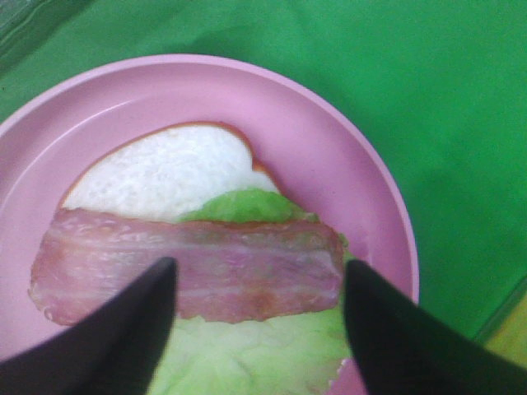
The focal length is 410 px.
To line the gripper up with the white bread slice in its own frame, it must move 1.3 cm up.
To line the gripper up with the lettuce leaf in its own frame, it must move 6.9 cm down.
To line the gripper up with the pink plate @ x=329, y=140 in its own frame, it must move 2.2 cm up.
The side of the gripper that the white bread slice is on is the left.
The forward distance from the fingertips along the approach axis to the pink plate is 8.3 cm.
